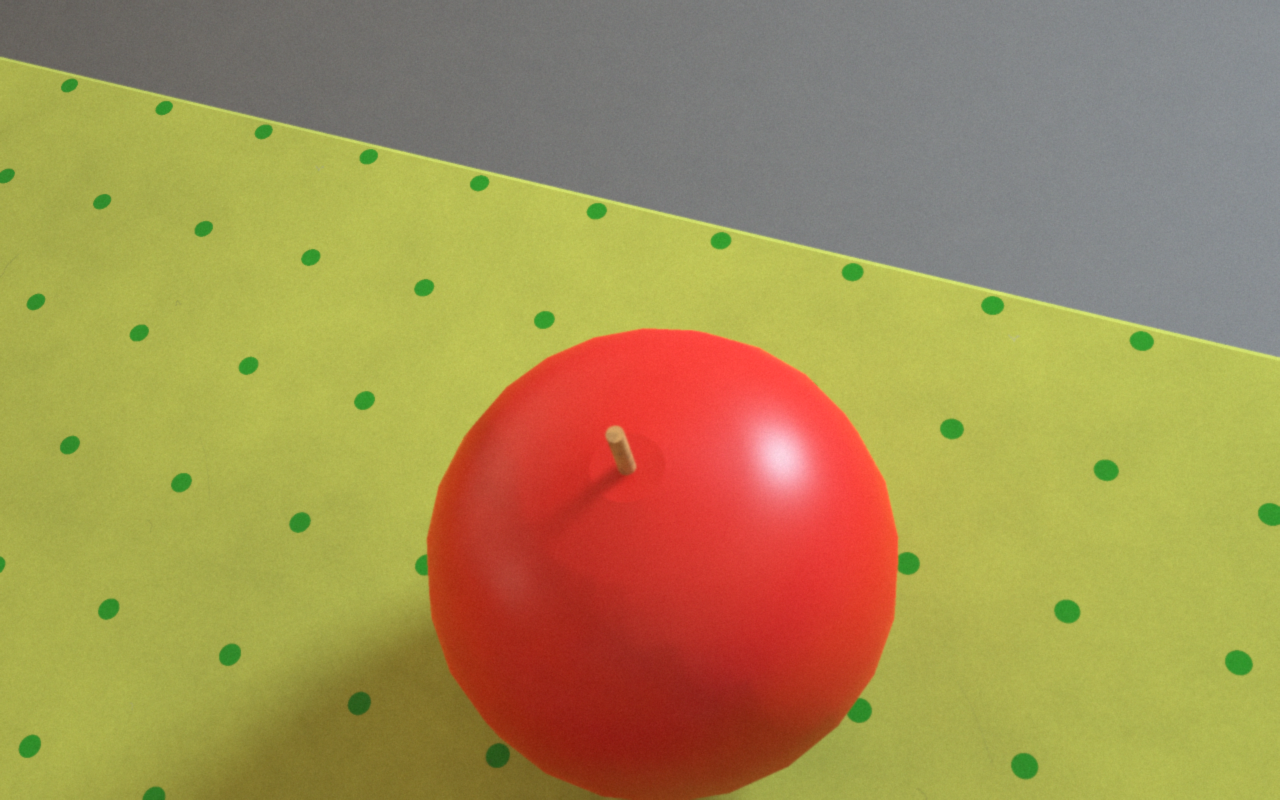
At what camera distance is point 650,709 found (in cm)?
19.5

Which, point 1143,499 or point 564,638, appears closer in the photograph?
point 564,638

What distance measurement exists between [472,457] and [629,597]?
0.04 m

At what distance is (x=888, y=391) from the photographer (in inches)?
10.84

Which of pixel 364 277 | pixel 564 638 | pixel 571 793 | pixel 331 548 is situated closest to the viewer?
pixel 564 638

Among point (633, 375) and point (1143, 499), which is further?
point (1143, 499)

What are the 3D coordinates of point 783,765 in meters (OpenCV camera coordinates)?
(0.022, 0.055, 0.212)

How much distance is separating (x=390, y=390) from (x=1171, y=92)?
1.05m

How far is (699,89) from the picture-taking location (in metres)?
1.26

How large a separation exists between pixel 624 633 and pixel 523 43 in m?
1.19

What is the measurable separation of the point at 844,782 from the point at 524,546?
0.263 feet

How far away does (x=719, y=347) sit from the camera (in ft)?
0.71

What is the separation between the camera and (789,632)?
0.20 metres

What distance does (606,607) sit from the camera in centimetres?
19.3

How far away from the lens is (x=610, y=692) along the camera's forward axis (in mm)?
195

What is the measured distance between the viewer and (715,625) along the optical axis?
0.630 feet

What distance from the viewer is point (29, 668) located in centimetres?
27.6

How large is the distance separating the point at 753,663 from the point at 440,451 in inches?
4.30

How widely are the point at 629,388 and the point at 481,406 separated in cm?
8.8

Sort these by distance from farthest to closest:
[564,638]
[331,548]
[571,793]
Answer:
1. [331,548]
2. [571,793]
3. [564,638]

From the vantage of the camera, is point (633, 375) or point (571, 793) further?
point (571, 793)

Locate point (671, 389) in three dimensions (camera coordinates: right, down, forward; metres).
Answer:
(0.005, -0.002, 0.205)

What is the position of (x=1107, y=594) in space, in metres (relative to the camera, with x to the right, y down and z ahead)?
(0.082, 0.034, 0.250)
